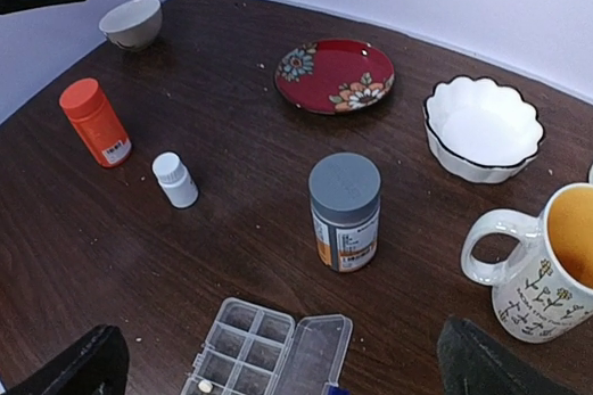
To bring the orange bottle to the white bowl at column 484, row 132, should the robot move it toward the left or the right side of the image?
right
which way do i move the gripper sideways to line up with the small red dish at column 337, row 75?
right
